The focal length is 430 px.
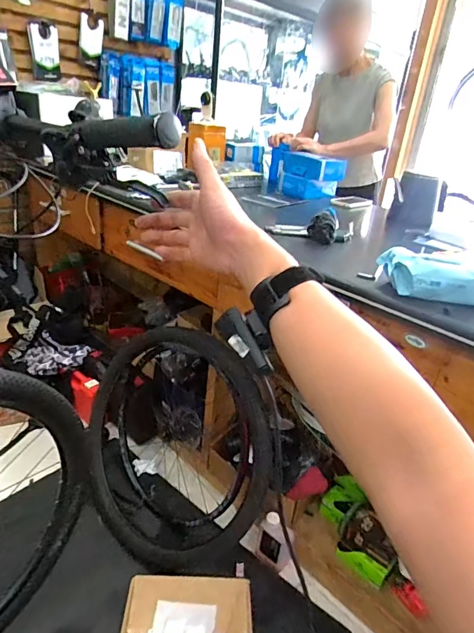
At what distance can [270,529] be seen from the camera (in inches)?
46.77

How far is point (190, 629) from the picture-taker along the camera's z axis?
3.034 feet

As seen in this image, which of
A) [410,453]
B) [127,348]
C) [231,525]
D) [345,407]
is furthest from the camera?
[127,348]

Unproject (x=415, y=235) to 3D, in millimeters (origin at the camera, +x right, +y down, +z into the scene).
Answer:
(501, -226, 1191)

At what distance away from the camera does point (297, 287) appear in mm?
369

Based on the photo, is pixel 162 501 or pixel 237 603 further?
pixel 162 501

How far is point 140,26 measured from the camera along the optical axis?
6.412 ft

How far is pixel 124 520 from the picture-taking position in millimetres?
1272

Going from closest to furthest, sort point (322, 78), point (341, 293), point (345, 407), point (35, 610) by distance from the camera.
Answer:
point (345, 407) → point (341, 293) → point (35, 610) → point (322, 78)

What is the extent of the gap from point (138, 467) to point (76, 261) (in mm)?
942

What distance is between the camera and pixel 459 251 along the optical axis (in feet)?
3.524

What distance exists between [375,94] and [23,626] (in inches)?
79.41

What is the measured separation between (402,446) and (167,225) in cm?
35.0

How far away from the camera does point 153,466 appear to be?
1.449 metres

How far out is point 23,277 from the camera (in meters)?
1.859

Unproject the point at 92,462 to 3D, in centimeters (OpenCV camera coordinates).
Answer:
(-46.6, 47.0, 137.2)

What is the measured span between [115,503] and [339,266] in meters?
0.976

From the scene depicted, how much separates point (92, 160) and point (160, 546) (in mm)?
1122

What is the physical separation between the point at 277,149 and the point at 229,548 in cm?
150.2

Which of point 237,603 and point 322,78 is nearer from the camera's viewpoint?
point 237,603

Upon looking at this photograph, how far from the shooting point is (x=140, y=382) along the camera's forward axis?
1.456m

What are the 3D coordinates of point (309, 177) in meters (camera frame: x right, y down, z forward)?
(0.256, -0.491, 1.508)

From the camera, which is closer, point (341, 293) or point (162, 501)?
point (341, 293)
